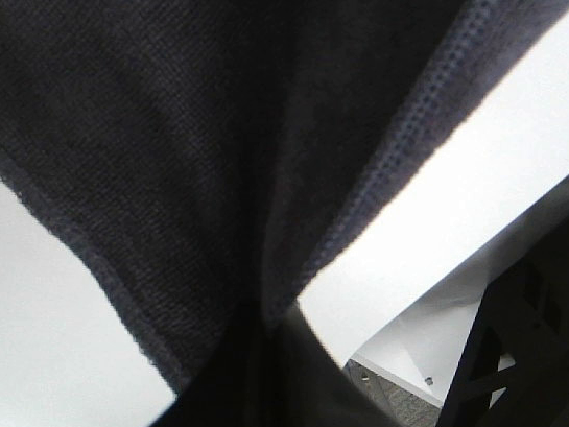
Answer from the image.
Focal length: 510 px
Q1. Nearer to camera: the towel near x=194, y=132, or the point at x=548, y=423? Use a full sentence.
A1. Comparing how far the towel near x=194, y=132 and the point at x=548, y=423 are from the camera, the nearer is the towel near x=194, y=132.

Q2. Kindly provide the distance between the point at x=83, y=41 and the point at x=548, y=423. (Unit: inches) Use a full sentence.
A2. The distance of the point at x=83, y=41 from the point at x=548, y=423 is about 14 inches.

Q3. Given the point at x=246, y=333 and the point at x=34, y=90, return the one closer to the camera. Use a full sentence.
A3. Of the point at x=246, y=333 and the point at x=34, y=90, the one in front from the camera's view is the point at x=246, y=333.

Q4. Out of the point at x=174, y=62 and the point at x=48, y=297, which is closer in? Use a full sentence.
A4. The point at x=174, y=62 and the point at x=48, y=297 differ in depth, and the closer of them is the point at x=174, y=62.

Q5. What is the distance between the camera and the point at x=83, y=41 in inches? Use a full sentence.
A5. The distance between the lens and the point at x=83, y=41 is 5 inches.

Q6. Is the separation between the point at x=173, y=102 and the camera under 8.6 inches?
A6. yes

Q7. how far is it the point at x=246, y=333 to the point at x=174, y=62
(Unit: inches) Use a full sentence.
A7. The segment joining the point at x=246, y=333 and the point at x=174, y=62 has a length of 3 inches.

